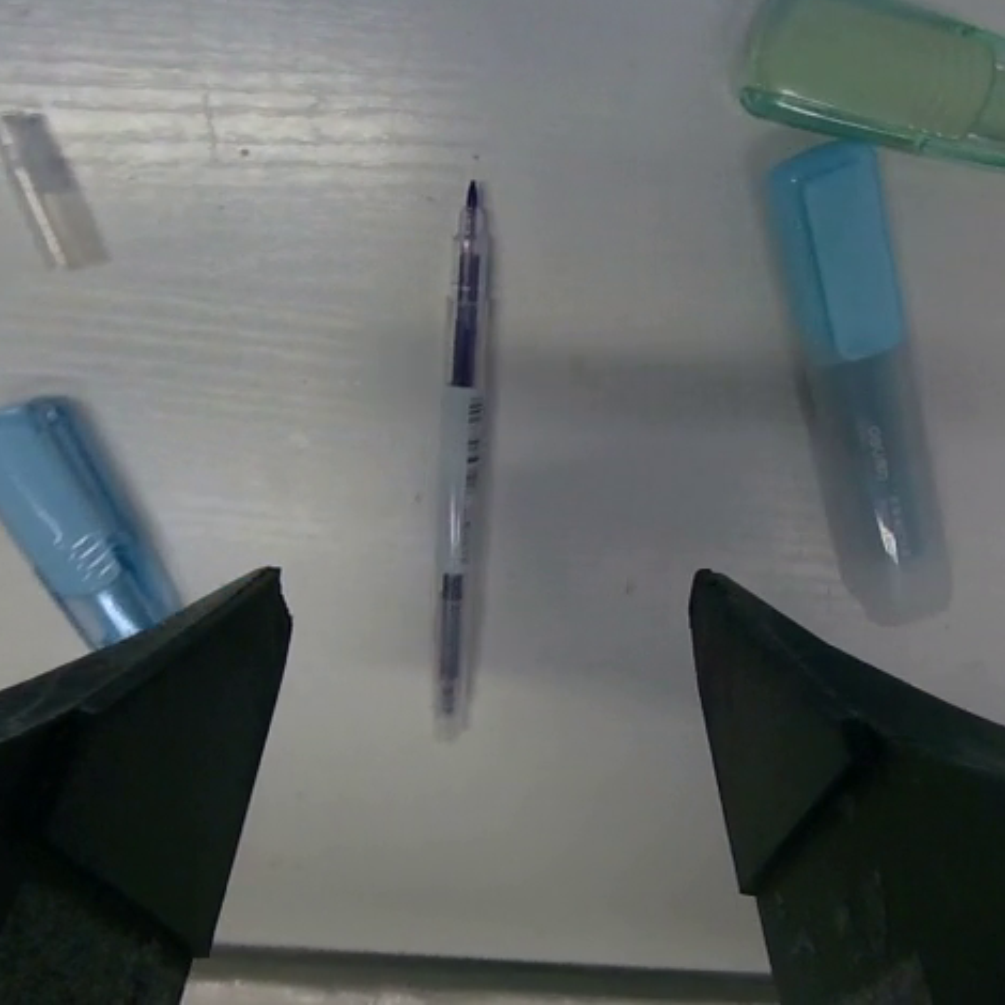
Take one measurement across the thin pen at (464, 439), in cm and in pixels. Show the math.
Real span ≈ 14.7 cm
Edge pixels: (450, 734), (477, 183)
Span in pixels = √((477 - 450)² + (734 - 183)²) = 552 px
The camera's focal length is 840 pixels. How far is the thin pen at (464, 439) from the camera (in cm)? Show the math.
Depth = focal length · real span / span in pixels = 840 · 14.7 / 552 = 22.4 cm
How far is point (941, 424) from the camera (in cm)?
20.6
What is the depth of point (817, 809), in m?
0.09
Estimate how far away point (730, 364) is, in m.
0.20
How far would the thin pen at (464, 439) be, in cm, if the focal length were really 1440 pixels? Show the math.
Depth = focal length · real span / span in pixels = 1440 · 14.7 / 552 = 38.3 cm
